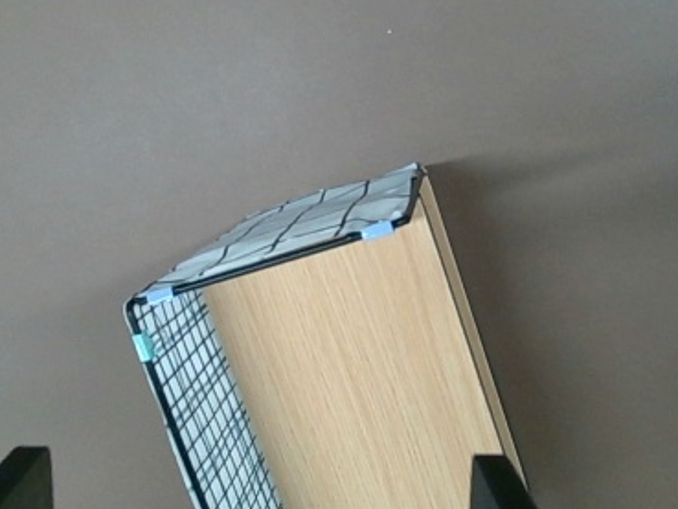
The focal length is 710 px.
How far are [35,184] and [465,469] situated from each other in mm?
429

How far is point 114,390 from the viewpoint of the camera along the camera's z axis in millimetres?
648

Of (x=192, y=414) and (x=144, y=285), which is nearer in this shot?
(x=192, y=414)

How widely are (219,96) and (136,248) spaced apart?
6.02 inches

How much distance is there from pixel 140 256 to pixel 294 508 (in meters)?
0.251

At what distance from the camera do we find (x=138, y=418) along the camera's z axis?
2.133ft

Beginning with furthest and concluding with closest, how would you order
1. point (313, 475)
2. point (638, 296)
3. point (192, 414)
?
point (638, 296) → point (313, 475) → point (192, 414)

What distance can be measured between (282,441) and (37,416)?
0.940 ft

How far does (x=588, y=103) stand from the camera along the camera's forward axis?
1.795 feet

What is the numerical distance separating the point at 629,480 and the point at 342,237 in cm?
38.7

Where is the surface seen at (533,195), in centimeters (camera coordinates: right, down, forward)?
(15.2, -4.7, 56.5)

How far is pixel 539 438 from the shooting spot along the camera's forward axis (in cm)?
60.5

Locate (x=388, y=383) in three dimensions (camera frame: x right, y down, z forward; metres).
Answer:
(0.032, 0.085, 0.480)

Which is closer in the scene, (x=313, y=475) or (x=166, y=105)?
(x=313, y=475)

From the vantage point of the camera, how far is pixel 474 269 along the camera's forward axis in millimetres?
578

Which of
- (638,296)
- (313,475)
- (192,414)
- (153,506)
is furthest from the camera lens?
(153,506)

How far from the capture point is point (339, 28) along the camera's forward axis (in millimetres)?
558

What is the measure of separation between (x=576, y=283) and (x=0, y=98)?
1.674ft

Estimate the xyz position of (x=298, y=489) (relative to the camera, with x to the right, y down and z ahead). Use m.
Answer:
(-0.030, 0.168, 0.517)

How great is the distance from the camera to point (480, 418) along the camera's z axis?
0.479 meters

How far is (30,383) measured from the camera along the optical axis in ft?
2.151

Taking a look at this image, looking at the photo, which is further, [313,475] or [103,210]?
[103,210]

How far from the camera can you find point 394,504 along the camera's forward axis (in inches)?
19.72
